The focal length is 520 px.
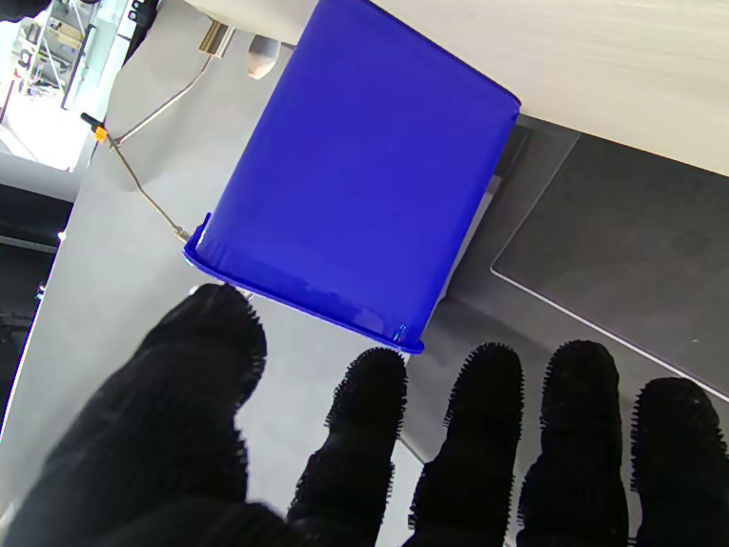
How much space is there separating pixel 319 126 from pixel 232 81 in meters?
0.56

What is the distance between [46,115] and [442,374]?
5947 mm

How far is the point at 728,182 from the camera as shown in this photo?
0.43 m

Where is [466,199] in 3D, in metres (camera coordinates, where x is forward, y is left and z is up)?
(0.463, -0.092, 0.065)

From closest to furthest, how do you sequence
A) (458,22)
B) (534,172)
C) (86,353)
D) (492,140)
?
1. (458,22)
2. (492,140)
3. (534,172)
4. (86,353)

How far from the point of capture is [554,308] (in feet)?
1.63

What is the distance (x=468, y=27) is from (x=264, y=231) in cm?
21.4

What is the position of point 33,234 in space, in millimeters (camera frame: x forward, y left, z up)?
(5635, 3353, 378)

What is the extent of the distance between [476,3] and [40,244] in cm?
656.3

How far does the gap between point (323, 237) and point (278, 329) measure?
349 millimetres

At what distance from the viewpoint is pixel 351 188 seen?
44.0 centimetres

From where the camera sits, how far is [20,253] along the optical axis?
5767mm

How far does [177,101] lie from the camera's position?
3.176ft

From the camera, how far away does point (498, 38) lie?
0.35m

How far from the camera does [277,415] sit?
0.72 metres

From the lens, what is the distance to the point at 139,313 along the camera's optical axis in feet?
3.27

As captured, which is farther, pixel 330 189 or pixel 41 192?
pixel 41 192

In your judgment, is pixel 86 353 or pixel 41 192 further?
pixel 41 192

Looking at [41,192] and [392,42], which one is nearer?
[392,42]

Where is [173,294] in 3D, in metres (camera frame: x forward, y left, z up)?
(0.960, 0.337, -0.040)

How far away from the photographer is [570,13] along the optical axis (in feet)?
0.88

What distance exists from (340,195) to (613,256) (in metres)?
0.26

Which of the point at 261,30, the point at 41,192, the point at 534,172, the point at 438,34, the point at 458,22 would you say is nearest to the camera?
the point at 458,22
